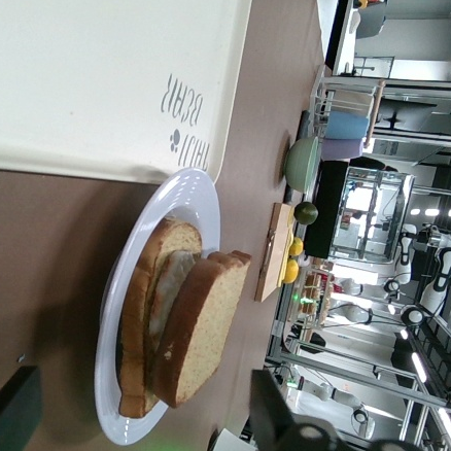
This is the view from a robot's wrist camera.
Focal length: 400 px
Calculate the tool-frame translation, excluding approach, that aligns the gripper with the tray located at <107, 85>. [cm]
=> Left 2.7 cm; up 14.7 cm.
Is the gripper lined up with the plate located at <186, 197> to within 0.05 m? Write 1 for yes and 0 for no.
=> 0
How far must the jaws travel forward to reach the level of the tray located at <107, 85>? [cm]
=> Approx. 8.2 cm.
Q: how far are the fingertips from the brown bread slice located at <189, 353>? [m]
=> Approx. 0.091 m.
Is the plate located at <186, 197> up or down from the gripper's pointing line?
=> Up.
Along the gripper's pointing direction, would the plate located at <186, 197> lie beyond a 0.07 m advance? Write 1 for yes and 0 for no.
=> 1
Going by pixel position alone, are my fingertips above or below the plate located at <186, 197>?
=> Below.
